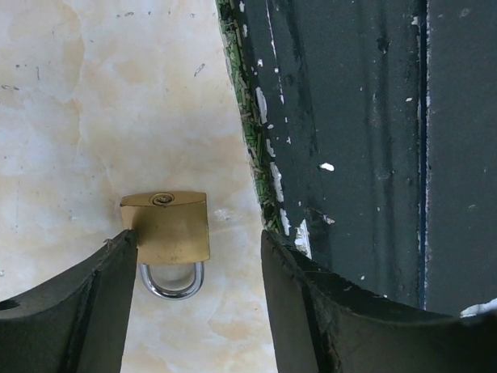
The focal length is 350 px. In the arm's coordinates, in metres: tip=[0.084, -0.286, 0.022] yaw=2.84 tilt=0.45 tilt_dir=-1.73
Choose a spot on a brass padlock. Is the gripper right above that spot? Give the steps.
Brass padlock: pixel (166, 216)
Where the gripper would land: (199, 233)
Gap right in the image ≈ -0.015 m
Gap up in the image ≈ 0.009 m
Image right, in the arm's axes = (cos(yaw), sin(yaw)) = (cos(2.84), sin(2.84)) = (-0.955, 0.297)
Image up, in the arm's axes = (-sin(yaw), cos(yaw)) = (-0.297, -0.955)
Move = gap right × image right + gap up × image up = -0.015 × (-0.955, 0.297) + 0.009 × (-0.297, -0.955) = (0.012, -0.013) m
Goal = tip + move = (0.084, -0.286) + (0.012, -0.013) = (0.096, -0.299) m
Length of the move = √(0.012² + (-0.013)²) = 0.018 m
Lined up (within 0.02 m)? 0.018 < 0.02, so yes
